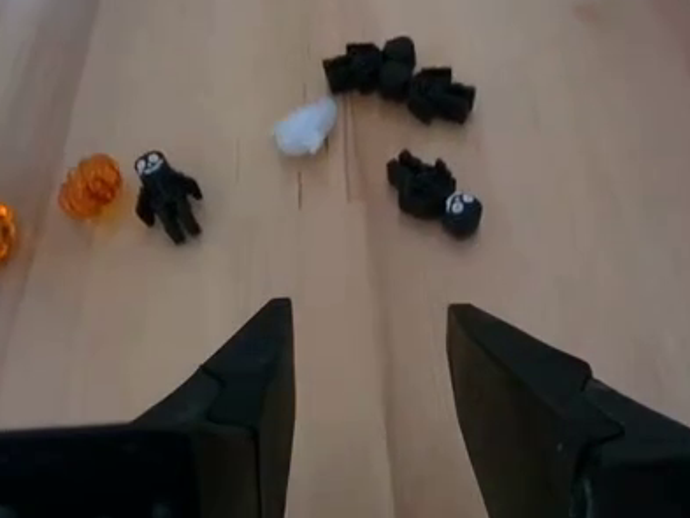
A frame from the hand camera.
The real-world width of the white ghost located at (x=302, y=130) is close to 0.6 in.
